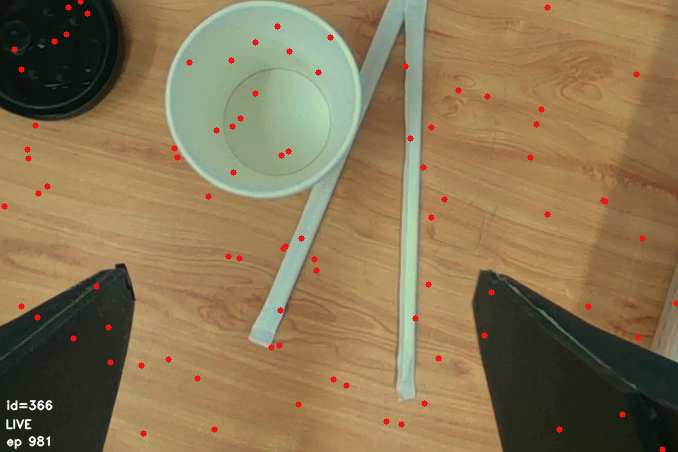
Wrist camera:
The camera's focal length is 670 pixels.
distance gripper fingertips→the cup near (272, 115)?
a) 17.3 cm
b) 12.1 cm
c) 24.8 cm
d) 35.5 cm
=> c)
